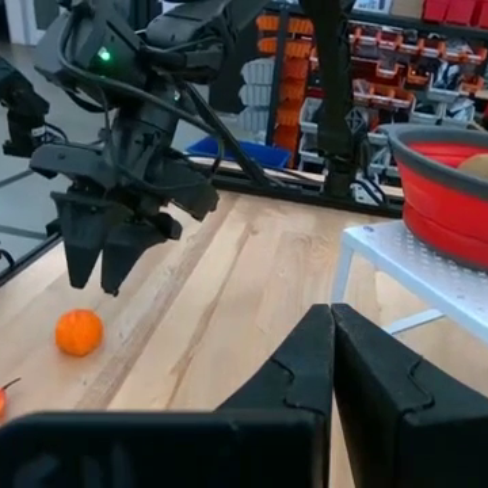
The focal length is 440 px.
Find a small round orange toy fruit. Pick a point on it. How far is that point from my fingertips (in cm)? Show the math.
Where the fingertips would meet: pixel (327, 320), depth ≈ 10.9 cm
Small round orange toy fruit: pixel (80, 324), depth ≈ 39.5 cm
Ahead = object depth - fingertip depth = 39.5 - 10.9 = 28.6 cm
Right of the fingertips ≈ -19.6 cm
Down from the fingertips ≈ 5.3 cm
Straight-line distance = sqrt(ahead^2 + right^2 + down^2) = sqrt(28.6^2 + (-19.6)^2 + 5.3^2) = 35.1 cm
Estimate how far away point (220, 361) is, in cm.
41.6
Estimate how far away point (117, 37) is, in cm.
35.6
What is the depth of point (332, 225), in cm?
73.2
